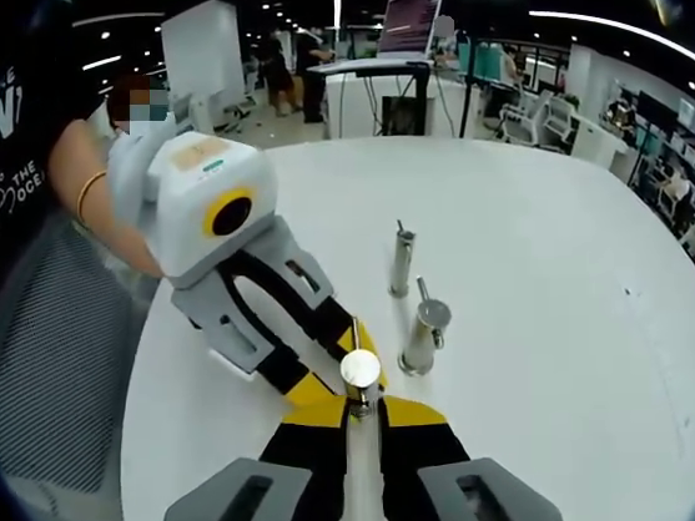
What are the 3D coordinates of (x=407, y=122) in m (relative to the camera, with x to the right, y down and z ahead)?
(0.503, -1.190, 2.012)

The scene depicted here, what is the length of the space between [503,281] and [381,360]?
14.9cm

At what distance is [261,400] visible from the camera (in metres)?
0.164

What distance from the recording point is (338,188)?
0.366 meters

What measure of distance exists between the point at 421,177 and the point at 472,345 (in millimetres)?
279

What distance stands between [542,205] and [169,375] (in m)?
0.530

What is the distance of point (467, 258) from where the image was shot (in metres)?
0.256

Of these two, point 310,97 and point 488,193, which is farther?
point 310,97

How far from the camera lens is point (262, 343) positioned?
132 mm

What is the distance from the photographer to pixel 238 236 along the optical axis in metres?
0.134

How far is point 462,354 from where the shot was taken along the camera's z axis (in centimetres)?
18.2

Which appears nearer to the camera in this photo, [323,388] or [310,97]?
[323,388]

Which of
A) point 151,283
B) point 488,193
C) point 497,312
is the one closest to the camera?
point 497,312

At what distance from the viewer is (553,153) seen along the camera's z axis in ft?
1.784

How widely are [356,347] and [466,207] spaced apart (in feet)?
0.858

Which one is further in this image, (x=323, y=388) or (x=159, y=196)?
(x=323, y=388)

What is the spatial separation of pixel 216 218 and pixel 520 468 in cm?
23.7

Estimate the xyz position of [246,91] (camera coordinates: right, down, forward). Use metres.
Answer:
(-1.581, -2.693, 3.327)

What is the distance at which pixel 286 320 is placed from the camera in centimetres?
21.4

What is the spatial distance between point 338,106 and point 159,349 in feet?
6.503

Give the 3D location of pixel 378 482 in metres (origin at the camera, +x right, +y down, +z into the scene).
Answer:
(0.019, 0.137, 0.120)

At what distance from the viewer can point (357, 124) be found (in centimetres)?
182.7

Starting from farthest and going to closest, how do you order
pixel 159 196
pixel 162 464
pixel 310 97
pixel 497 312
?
pixel 310 97, pixel 497 312, pixel 162 464, pixel 159 196
